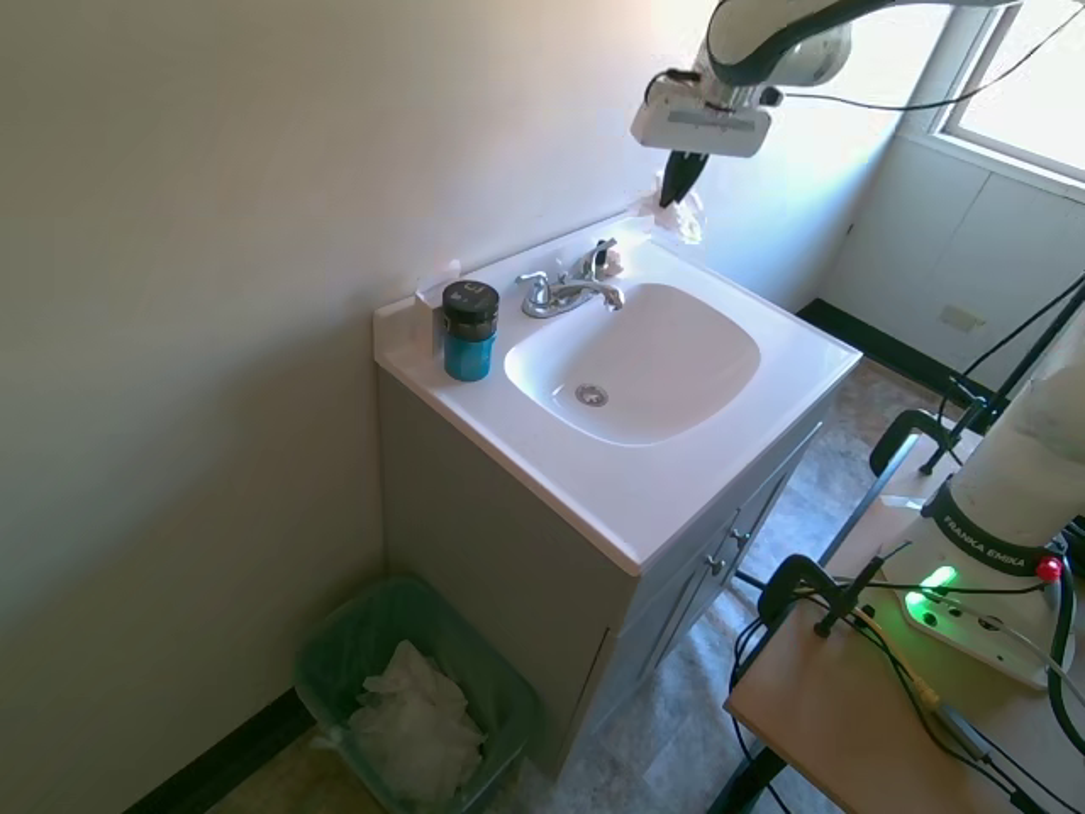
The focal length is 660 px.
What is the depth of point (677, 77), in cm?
84.6
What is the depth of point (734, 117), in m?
0.906
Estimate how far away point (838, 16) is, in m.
0.631
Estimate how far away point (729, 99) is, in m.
0.850
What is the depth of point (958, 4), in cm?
60.7
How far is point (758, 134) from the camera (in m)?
0.935
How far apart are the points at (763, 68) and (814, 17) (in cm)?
7.2
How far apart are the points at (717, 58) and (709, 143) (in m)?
0.202
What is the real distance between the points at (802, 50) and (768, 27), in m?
0.066
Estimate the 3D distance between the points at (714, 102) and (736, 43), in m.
0.156
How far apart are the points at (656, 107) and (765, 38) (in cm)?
19.1
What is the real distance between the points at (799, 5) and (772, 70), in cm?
7.3
